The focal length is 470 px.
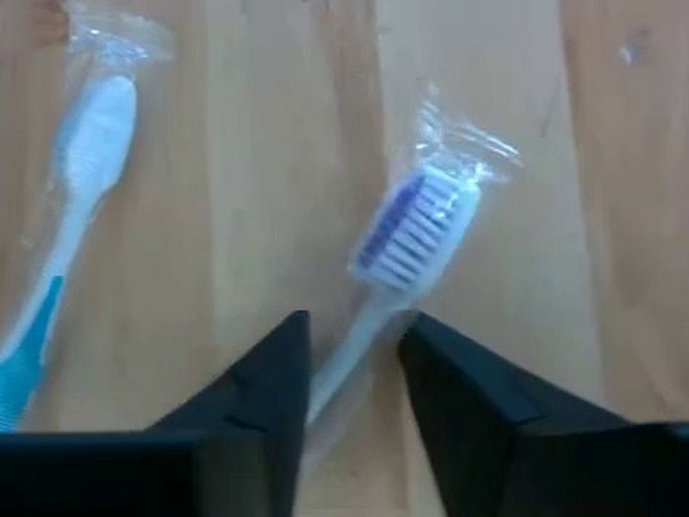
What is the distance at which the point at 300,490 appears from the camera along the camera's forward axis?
0.10 metres

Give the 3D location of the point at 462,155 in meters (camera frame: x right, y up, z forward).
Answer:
(0.025, 0.022, 0.102)

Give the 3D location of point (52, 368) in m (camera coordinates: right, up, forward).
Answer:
(-0.070, -0.026, 0.109)

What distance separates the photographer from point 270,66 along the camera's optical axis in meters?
0.11

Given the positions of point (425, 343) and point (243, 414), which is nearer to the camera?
point (243, 414)

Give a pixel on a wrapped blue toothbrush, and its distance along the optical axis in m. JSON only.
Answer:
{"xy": [53, 273], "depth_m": 0.110}

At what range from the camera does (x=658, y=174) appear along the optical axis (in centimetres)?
9.6

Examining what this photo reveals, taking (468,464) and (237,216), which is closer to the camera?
(468,464)

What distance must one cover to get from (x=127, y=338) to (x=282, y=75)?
0.07 metres

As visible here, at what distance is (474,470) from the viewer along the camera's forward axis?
0.07 meters

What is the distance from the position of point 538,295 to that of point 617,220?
0.02m

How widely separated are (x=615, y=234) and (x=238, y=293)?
3.12 inches

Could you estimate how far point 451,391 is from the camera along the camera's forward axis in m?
0.08

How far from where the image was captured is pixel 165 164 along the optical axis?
0.11 m

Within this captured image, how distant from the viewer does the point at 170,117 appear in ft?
0.36

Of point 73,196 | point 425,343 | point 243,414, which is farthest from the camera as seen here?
point 73,196

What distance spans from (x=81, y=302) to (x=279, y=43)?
0.256 feet

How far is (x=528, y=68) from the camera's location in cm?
10.2

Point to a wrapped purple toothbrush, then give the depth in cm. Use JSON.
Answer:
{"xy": [404, 236], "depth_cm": 10.1}
